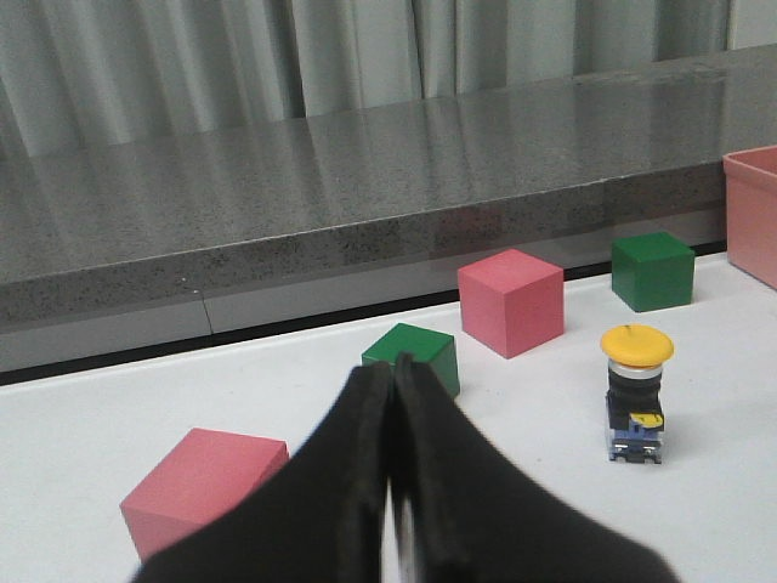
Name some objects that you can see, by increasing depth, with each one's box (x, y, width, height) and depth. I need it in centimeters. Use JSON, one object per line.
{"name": "red box", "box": [120, 429, 169, 132], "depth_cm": 30.9}
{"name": "green cube", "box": [362, 323, 98, 74], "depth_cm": 40.7}
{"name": "red box", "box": [458, 249, 105, 109], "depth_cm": 45.3}
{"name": "green cube", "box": [612, 232, 82, 80], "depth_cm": 49.1}
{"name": "red box", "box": [724, 146, 53, 142], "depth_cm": 49.9}

